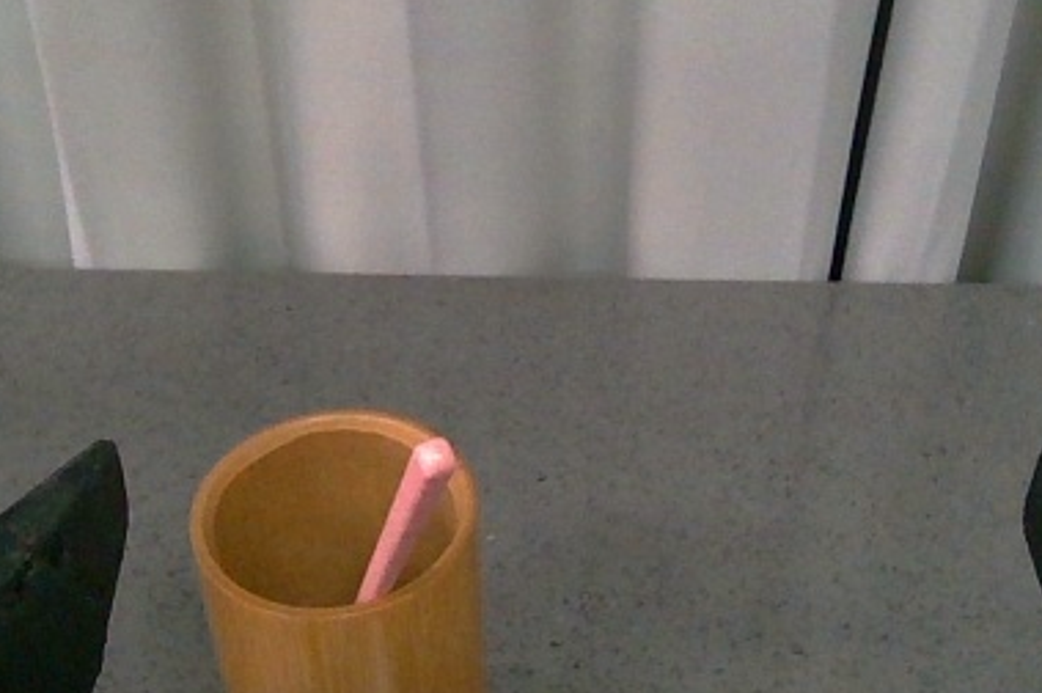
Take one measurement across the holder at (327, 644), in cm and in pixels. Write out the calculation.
Actual span ≈ 7.3 cm
Edges: (214, 649), (481, 638)
Apparent span = sqrt((481 - 214)^2 + (649 - 638)^2) = 267 px
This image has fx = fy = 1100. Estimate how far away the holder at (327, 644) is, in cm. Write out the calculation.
Depth = focal length * actual span / apparent span = 1100 * 7.3 / 267 = 30.1 cm
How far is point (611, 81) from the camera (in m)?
0.597
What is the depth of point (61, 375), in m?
0.567
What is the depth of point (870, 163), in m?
0.613
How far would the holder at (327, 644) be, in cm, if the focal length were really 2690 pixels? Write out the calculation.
Depth = focal length * actual span / apparent span = 2690 * 7.3 / 267 = 73.5 cm
